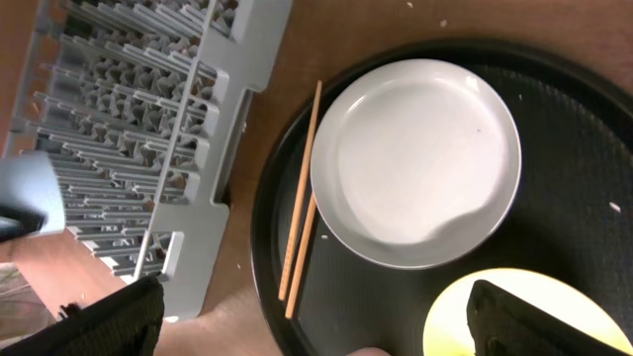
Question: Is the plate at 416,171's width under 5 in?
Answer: No.

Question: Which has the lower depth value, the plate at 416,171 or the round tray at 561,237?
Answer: The round tray.

